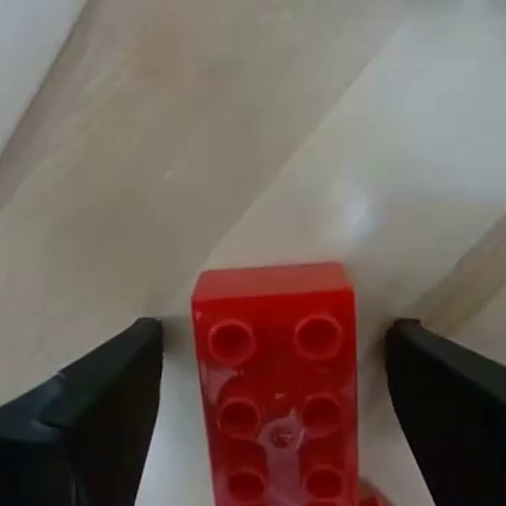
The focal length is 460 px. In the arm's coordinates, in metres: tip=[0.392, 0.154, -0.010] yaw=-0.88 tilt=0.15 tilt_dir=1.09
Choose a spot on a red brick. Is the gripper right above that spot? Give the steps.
Red brick: pixel (276, 373)
Spot straight below the gripper: (276, 337)
Offset right in the image ≈ -0.002 m
Offset up in the image ≈ 0.001 m
Image right, in the arm's axes = (cos(yaw), sin(yaw)) = (cos(-0.88), sin(-0.88)) = (0.637, -0.771)
Image up, in the arm's axes = (-sin(yaw), cos(yaw)) = (0.771, 0.637)
Move = offset right * image right + offset up * image up = -0.002 * (0.637, -0.771) + 0.001 * (0.771, 0.637) = (-0.001, 0.002) m
Target = tip + move = (0.392, 0.154) + (-0.001, 0.002) = (0.391, 0.156) m
Length of the move = sqrt((-0.001)^2 + 0.002^2) = 0.002 m
Lined up (within 0.02 m)? 0.002 < 0.02, so yes
